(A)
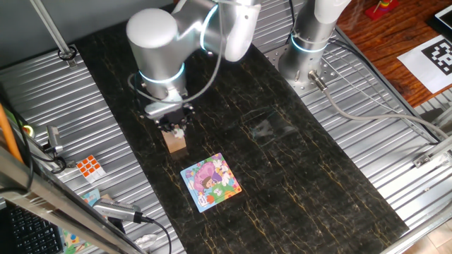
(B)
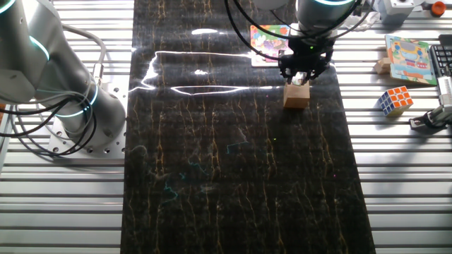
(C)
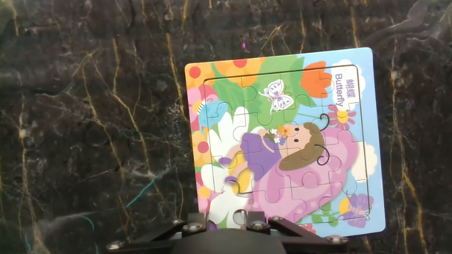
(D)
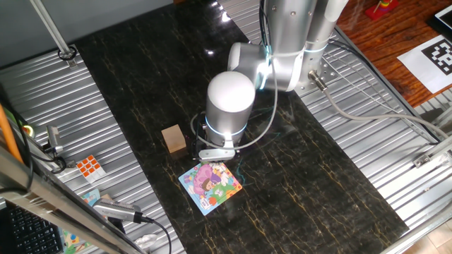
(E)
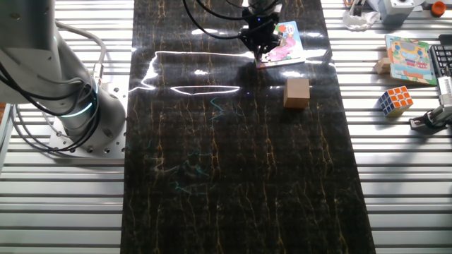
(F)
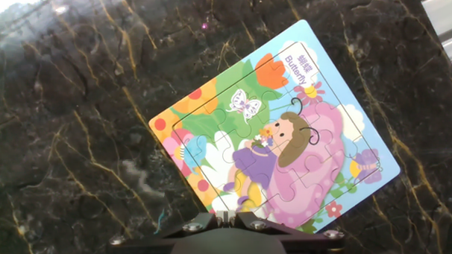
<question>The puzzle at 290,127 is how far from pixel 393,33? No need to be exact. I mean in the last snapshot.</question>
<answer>115 millimetres</answer>
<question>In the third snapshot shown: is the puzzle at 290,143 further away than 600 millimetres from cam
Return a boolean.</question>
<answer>false</answer>
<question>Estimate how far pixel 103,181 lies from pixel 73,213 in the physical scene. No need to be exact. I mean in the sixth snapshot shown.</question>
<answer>33 millimetres</answer>
